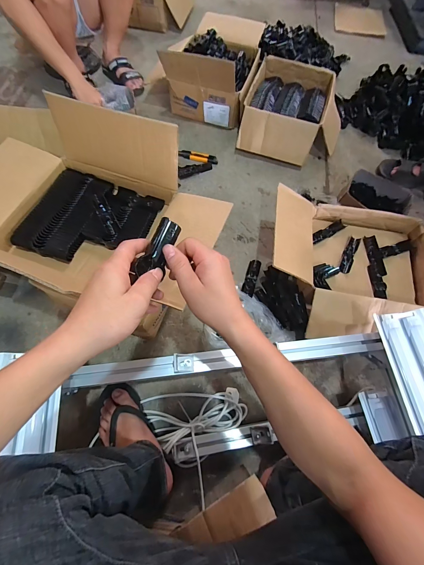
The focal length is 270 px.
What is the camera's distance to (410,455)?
12.79 inches

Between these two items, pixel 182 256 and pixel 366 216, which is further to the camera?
pixel 366 216

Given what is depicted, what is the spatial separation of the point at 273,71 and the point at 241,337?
4.172ft

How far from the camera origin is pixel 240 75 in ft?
3.641

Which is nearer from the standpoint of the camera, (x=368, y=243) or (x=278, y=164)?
(x=368, y=243)

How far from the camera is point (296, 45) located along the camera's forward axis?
1240 mm

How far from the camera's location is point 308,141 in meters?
0.978

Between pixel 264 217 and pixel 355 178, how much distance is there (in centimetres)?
36.3

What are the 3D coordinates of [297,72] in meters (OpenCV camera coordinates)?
(0.353, -0.867, 1.102)

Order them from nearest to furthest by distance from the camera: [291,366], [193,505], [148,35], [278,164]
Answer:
1. [291,366]
2. [193,505]
3. [278,164]
4. [148,35]

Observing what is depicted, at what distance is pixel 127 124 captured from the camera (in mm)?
538

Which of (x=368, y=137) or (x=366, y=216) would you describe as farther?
(x=368, y=137)

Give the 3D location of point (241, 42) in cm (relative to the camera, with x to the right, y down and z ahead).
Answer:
(12.2, -99.3, 110.4)

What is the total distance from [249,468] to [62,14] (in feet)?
4.510

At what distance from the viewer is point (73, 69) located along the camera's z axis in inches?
35.70

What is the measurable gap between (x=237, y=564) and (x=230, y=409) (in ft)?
0.976

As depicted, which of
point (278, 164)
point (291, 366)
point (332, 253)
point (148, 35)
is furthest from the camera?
point (148, 35)

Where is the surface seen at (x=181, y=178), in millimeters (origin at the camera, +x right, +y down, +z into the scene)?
(-111, -381, 982)

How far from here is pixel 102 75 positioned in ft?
4.005

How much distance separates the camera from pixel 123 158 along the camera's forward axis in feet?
2.005

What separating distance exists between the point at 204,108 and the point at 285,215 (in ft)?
2.161

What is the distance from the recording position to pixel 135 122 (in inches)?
20.86

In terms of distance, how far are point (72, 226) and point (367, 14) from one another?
204.8 cm
